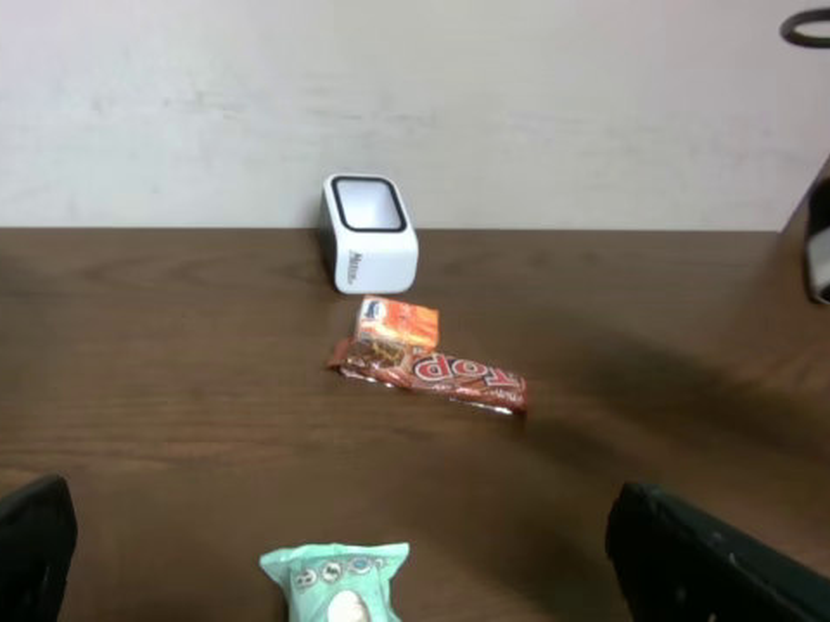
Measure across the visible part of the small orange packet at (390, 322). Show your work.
Physical size ~ 7.5 cm
Opposite edges: (359, 316), (437, 331)
Size in the image = sqrt((437 - 359)**2 + (331 - 316)**2) = 79 px
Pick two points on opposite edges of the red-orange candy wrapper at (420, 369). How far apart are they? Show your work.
Physical size ~ 16.8 cm
Opposite edges: (336, 350), (527, 395)
Size in the image = sqrt((527 - 336)**2 + (395 - 350)**2) = 196 px
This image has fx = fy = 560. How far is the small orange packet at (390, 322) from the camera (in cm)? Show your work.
Depth = focal length * physical size / size in the image = 560 * 7.5 / 79 = 53.2 cm
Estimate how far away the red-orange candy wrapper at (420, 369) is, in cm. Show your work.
Depth = focal length * physical size / size in the image = 560 * 16.8 / 196 = 48.0 cm
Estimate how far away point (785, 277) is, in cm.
79.4
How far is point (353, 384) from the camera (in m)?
0.47
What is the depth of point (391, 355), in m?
0.49
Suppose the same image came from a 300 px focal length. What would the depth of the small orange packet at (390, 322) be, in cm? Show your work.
Depth = focal length * physical size / size in the image = 300 * 7.5 / 79 = 28.5 cm
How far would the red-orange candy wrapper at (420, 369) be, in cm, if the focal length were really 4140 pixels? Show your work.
Depth = focal length * physical size / size in the image = 4140 * 16.8 / 196 = 354.9 cm
